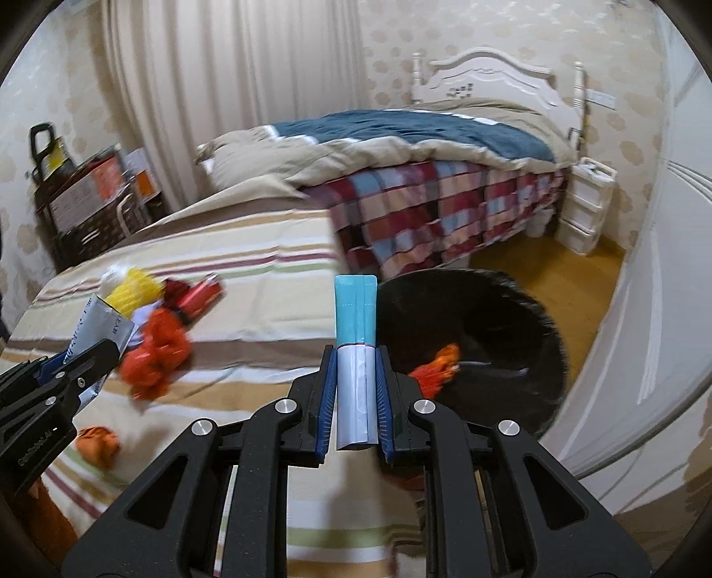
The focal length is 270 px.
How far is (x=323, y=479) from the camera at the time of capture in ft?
0.410

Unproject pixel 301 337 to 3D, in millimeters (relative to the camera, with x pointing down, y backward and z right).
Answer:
(39, -206, -43)

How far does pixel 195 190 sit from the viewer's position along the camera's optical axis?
1.698 meters

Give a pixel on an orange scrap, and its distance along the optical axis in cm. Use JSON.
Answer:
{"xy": [438, 365], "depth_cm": 35.9}

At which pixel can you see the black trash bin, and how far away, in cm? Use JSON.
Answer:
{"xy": [485, 320], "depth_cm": 37.3}

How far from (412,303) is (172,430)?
0.321 meters

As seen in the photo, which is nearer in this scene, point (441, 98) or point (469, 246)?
point (469, 246)

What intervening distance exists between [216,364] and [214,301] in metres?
0.084

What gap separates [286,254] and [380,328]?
0.152 meters

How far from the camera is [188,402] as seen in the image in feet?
0.534

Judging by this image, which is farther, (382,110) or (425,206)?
(382,110)

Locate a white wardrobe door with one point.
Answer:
(659,266)

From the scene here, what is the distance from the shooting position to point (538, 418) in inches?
8.03

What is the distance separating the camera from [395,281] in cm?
36.6

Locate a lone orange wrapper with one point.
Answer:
(98, 445)

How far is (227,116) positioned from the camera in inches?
60.76

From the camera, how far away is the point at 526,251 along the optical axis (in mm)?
1346

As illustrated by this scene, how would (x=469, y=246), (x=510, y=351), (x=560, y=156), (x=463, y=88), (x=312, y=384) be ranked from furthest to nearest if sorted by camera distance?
1. (x=463, y=88)
2. (x=560, y=156)
3. (x=469, y=246)
4. (x=510, y=351)
5. (x=312, y=384)

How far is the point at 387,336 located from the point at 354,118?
1481 mm

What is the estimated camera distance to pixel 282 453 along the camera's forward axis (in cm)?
6.4

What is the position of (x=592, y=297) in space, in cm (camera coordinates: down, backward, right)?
(5.5, -102.2, 120.5)
